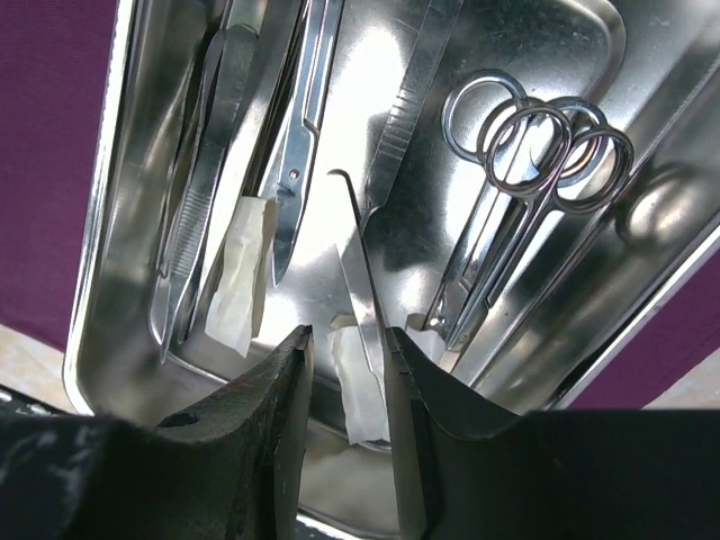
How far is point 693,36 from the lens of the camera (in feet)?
0.418

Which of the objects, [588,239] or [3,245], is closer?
[588,239]

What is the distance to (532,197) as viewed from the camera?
5.94 inches

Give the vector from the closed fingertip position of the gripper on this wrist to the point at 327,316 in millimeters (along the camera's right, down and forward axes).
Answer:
(-10, -2, 36)

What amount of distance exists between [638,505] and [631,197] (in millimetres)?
143

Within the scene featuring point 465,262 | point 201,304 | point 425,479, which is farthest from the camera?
point 201,304

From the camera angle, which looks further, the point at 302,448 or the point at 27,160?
the point at 27,160

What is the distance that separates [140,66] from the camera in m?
0.115

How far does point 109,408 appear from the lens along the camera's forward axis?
0.175 m

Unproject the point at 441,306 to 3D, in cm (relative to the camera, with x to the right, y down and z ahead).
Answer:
(3.2, 1.3, 17.5)

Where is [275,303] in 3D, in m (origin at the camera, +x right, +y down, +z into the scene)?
(-0.035, 0.012, 0.184)

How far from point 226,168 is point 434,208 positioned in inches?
3.01

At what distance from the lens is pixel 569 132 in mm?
140

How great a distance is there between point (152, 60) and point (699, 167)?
161 millimetres

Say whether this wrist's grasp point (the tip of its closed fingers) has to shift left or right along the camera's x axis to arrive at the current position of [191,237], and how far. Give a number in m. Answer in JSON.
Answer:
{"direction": "left", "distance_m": 0.062}

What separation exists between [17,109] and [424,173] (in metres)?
0.155

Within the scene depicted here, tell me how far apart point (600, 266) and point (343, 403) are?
12.2cm

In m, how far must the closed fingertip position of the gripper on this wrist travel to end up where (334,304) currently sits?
0.035

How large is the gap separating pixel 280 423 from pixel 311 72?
0.367 ft

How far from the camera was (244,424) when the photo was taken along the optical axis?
0.228ft

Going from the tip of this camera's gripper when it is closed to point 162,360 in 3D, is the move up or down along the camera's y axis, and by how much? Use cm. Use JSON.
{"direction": "down", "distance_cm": 1.9}

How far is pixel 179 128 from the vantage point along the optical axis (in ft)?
0.507

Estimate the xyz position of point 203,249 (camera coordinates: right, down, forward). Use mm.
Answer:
(-62, -10, 173)

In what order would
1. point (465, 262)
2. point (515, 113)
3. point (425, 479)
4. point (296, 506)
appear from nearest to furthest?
1. point (425, 479)
2. point (296, 506)
3. point (515, 113)
4. point (465, 262)

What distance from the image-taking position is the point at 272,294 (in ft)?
0.595

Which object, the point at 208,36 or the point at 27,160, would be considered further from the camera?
the point at 27,160

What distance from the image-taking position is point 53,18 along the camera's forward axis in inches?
5.86
